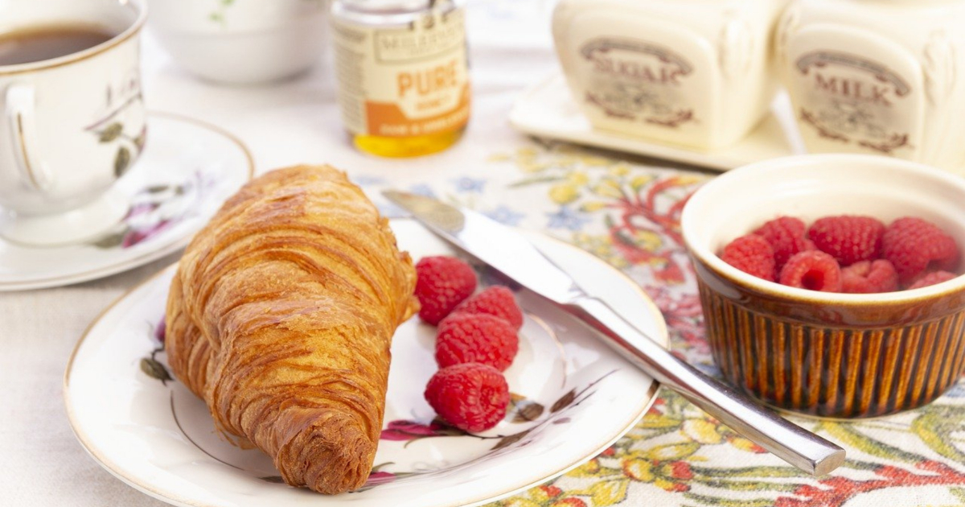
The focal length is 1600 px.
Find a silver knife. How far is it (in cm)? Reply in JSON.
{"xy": [618, 329], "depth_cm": 52.8}
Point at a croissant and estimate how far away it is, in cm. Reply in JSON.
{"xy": [293, 323], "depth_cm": 47.9}
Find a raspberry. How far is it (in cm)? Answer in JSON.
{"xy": [469, 396], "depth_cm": 51.0}
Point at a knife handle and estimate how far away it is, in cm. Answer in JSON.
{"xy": [710, 392], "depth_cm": 50.0}
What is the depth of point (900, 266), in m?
0.526
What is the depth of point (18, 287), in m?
0.601
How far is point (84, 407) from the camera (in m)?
0.506
